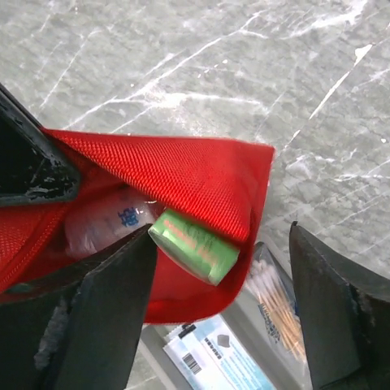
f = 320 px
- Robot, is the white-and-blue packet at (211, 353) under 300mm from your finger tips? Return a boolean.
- true
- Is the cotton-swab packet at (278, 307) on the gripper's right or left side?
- right
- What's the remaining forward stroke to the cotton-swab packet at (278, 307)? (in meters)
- 0.023m
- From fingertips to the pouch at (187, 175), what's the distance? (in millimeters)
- 42mm
